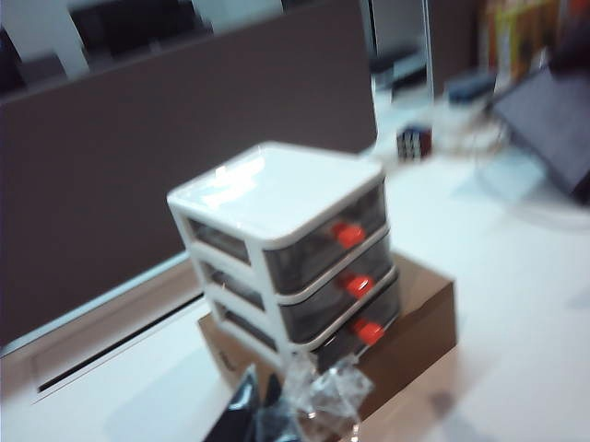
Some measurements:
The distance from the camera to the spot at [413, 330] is 43.3cm.
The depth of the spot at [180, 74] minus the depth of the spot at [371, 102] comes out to -26.8cm.
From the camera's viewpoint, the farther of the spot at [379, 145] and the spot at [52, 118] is the spot at [379, 145].
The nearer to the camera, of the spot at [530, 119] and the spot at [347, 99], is the spot at [530, 119].
